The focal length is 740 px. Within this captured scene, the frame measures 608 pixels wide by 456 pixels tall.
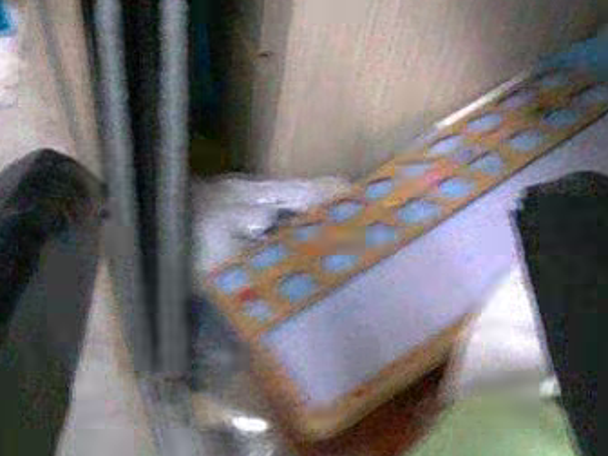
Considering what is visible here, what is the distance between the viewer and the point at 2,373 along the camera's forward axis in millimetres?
64

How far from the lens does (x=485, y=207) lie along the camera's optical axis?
1.874 ft

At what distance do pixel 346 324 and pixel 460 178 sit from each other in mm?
164

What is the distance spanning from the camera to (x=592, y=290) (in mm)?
86

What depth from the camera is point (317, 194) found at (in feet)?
2.155

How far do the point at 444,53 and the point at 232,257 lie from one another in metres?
0.251

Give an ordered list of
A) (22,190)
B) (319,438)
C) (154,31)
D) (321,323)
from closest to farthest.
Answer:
(22,190)
(154,31)
(319,438)
(321,323)

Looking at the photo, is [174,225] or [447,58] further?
[447,58]

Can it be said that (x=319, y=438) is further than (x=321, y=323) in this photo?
No

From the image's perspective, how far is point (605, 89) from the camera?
650mm

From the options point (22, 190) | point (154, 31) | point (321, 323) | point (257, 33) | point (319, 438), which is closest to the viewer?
point (22, 190)

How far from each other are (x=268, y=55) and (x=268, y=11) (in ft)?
0.126

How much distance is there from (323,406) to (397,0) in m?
0.301

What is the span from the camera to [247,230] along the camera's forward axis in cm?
64.4

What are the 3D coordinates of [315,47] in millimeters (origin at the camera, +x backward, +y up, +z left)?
(-564, 139, -8)

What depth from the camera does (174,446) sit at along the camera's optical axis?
787 millimetres

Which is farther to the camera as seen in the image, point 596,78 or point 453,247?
point 596,78

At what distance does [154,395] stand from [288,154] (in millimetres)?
328

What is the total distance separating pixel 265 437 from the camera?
0.600m

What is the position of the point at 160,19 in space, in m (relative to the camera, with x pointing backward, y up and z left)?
(-0.416, 0.121, 0.084)

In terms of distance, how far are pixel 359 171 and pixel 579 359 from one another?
619mm

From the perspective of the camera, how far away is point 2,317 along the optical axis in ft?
0.210

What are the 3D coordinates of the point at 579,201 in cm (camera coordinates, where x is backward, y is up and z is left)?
(-9.2, 0.3, -3.3)
